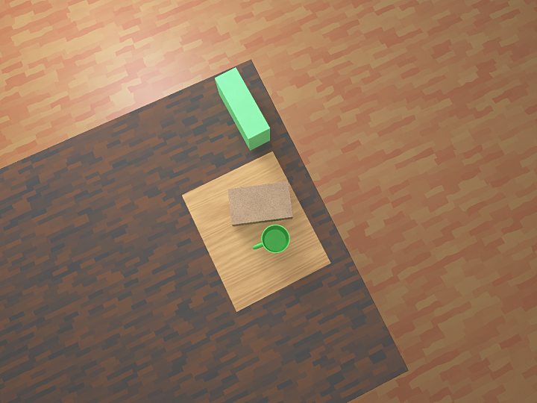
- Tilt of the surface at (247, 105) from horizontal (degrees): 0
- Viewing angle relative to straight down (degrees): 10
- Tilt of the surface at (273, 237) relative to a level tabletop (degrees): 0
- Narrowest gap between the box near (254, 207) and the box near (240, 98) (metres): 0.119
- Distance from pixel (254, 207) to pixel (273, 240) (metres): 0.113
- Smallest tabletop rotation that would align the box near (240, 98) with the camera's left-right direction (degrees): 62
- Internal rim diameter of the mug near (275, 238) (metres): 0.073
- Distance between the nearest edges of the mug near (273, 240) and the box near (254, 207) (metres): 0.018
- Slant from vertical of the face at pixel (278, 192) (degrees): 90
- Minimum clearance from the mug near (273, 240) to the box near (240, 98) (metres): 0.242
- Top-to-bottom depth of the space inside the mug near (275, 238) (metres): 0.064
